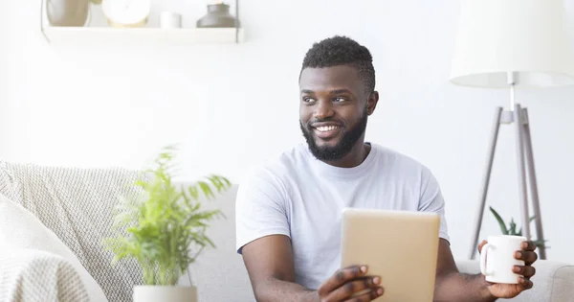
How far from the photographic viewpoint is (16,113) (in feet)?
11.0

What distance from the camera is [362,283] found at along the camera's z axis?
59.4 inches

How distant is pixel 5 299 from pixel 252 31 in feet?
7.16

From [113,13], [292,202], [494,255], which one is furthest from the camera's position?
[113,13]

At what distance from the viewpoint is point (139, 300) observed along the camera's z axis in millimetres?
1187

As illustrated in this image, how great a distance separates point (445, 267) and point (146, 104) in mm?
1674

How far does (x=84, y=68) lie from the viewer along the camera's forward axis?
336 cm

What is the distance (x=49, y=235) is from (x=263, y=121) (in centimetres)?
164

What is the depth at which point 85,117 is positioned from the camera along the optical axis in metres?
3.36

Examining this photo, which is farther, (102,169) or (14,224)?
(102,169)

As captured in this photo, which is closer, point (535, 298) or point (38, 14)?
point (535, 298)

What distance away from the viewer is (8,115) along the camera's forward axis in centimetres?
334

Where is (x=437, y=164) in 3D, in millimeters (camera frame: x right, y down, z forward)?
(633, 56, 3475)

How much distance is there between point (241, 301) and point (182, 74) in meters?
1.27

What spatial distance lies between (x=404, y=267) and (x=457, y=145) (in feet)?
6.52

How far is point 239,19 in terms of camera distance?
3.39m

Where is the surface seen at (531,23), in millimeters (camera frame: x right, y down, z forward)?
(888, -462, 3006)

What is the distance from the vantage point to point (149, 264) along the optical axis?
1219mm

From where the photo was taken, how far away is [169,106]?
3.38 m

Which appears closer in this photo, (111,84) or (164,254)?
(164,254)

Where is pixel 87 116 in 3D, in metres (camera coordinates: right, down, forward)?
(-0.81, -0.14, 3.36)

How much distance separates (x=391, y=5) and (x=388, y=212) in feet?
6.81

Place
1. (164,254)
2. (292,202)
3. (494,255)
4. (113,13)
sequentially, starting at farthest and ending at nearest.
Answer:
1. (113,13)
2. (292,202)
3. (494,255)
4. (164,254)
